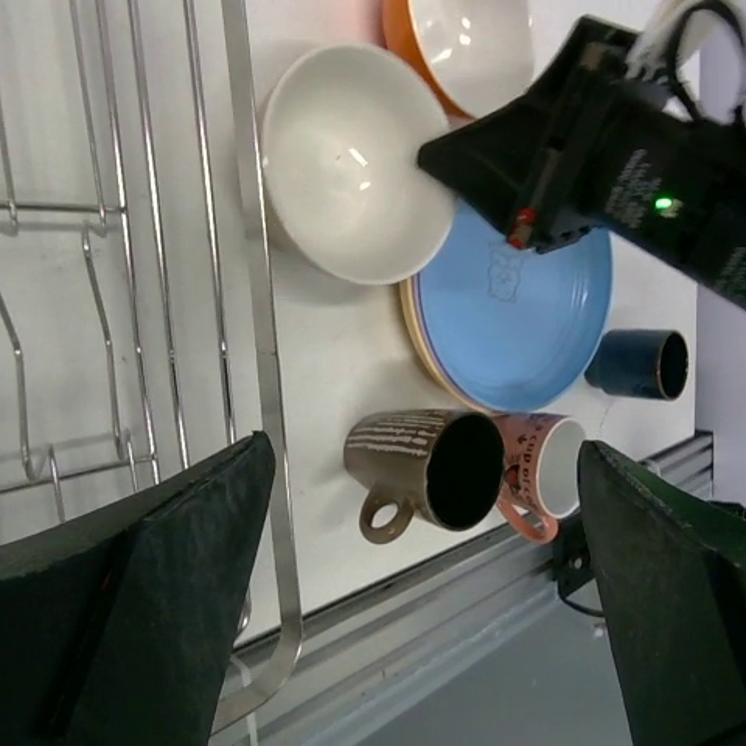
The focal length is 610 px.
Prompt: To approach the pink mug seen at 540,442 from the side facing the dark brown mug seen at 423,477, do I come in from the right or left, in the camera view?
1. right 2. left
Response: 2

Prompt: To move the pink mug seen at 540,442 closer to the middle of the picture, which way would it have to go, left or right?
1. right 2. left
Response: 2

